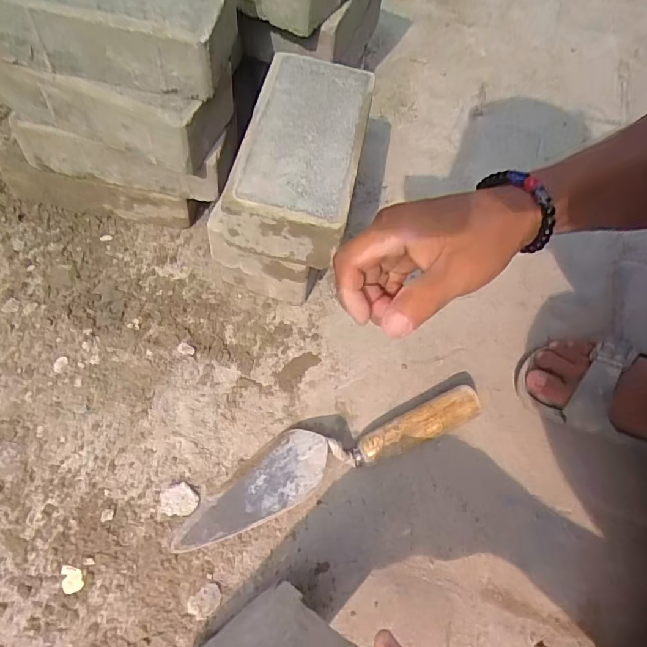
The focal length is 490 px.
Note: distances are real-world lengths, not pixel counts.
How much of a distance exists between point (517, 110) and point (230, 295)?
0.510 meters

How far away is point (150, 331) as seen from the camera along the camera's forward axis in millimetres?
526

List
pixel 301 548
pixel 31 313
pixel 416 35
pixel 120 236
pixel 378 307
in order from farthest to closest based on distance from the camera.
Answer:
pixel 416 35, pixel 120 236, pixel 31 313, pixel 301 548, pixel 378 307

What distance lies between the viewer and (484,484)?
18.66 inches

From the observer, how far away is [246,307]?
559 mm

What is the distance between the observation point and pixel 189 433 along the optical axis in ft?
1.575

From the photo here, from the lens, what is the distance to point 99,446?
0.470 m

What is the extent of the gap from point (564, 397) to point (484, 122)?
0.441 metres

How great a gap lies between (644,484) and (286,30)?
0.553m

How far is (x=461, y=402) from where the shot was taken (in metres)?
0.471

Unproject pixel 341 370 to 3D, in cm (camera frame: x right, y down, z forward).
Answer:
(2.0, 5.1, 52.8)

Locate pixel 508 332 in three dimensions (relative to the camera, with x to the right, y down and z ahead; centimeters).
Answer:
(21.1, 1.0, 55.7)

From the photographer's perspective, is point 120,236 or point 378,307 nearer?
point 378,307

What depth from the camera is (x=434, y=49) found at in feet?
2.569

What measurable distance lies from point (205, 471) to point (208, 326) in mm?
156

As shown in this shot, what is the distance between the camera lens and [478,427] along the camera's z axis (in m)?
0.496

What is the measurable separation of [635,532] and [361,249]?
387mm

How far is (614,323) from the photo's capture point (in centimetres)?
57.0

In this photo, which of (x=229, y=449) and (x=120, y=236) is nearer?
(x=229, y=449)

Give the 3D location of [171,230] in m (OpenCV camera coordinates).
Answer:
(-0.183, -0.112, 0.589)

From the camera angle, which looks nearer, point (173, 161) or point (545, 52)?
point (173, 161)

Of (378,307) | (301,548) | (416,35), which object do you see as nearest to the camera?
(378,307)

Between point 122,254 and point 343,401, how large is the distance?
12.02 inches
